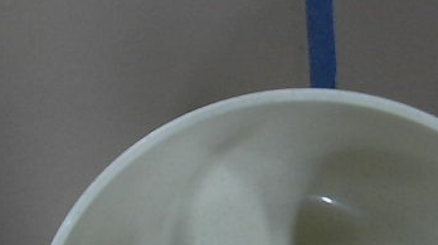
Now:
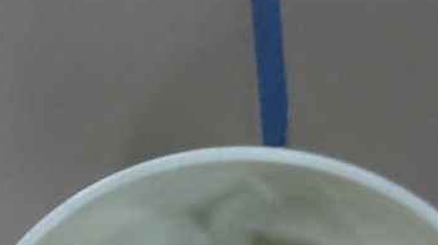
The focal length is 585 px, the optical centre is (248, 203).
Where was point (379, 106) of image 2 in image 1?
[426, 55]
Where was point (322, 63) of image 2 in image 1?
[371, 13]
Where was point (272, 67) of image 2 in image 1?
[322, 17]
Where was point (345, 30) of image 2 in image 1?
out of view
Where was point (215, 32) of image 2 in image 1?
out of view
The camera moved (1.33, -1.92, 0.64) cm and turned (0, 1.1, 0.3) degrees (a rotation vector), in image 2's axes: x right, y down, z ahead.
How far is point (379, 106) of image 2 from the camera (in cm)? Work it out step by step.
Same point in image 1: (426, 55)
Lens distortion: small
Without the rotation = (426, 55) rotated by (0, -1.1, -0.3) degrees = (413, 55)
Shift in y = 55 − 106 = -51 px
Pixels from centre = 55 − 203 = -148 px
Depth = (focal length × move down − pixels from centre × move ahead) / shift = (585 × (-1.92) − (-148) × 0.64) / (-51) = (-1123.2 − (-94.72)) / (-51) = -1028.48 / (-51) = 20.2 cm
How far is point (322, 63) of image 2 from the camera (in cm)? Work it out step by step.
Same point in image 1: (371, 13)
Lens distortion: small
Without the rotation = (371, 13) rotated by (0, -1.1, -0.3) degrees = (358, 13)
Shift in y = 13 − 63 = -50 px
Pixels from centre = 13 − 203 = -190 px
Depth = (focal length × move down − pixels from centre × move ahead) / shift = (585 × (-1.92) − (-190) × 0.64) / (-50) = (-1123.2 − (-121.6)) / (-50) = -1001.6 / (-50) = 20.0 cm
